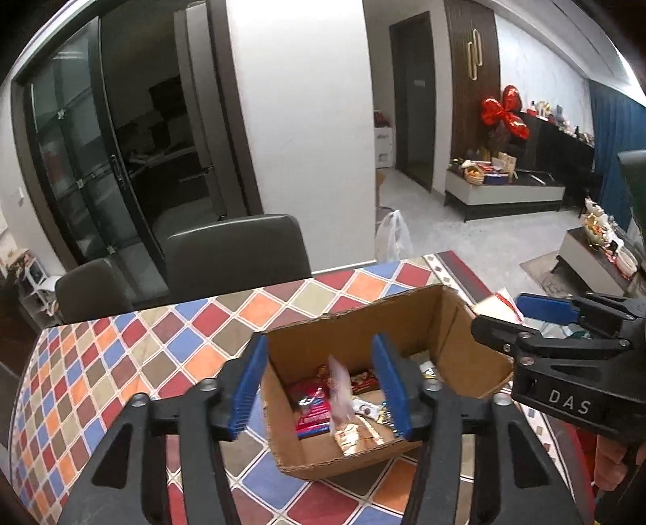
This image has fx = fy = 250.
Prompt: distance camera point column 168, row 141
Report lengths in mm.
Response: 2463 mm.

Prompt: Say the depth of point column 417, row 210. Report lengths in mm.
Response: 2166 mm.

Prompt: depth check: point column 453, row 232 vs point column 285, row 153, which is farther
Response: Point column 453, row 232.

